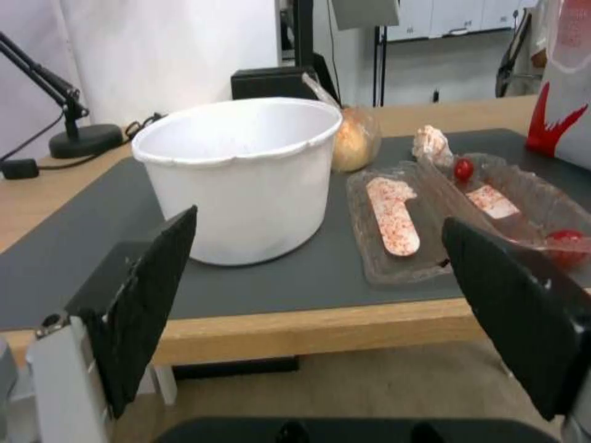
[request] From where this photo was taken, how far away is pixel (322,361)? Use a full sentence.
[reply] The depth of pixel (322,361) is 120.4 cm.
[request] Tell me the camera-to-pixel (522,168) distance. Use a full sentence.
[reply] Measured from the camera, pixel (522,168) is 43.7 cm away.
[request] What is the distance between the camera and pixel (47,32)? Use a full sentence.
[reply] The range from the camera to pixel (47,32) is 76.7 cm.
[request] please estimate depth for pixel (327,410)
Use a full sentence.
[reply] Pixel (327,410) has a depth from the camera of 105.2 cm.
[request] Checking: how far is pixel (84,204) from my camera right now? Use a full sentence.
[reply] From where the picture was taken, pixel (84,204) is about 43.0 cm away.
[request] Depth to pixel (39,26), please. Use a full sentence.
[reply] Relative to the camera, pixel (39,26) sits at a depth of 76.1 cm.
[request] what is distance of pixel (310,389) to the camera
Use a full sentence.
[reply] Pixel (310,389) is at a depth of 111.6 cm.
